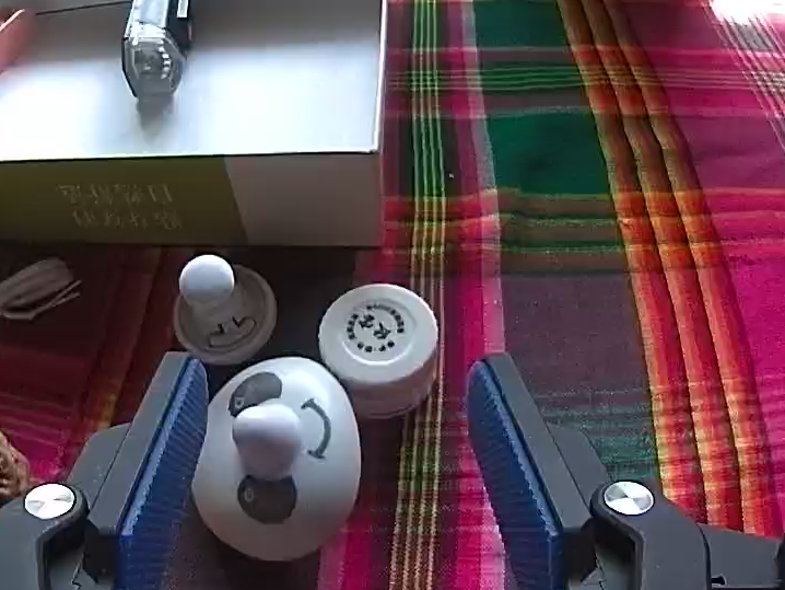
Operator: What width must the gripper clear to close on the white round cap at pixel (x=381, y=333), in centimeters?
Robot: 2.6 centimeters
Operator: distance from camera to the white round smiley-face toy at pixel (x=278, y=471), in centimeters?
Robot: 12.4 centimeters
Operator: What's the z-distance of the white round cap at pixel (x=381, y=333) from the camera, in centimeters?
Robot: 14.7 centimeters
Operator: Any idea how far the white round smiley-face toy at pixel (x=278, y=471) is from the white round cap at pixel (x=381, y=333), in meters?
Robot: 0.039 meters
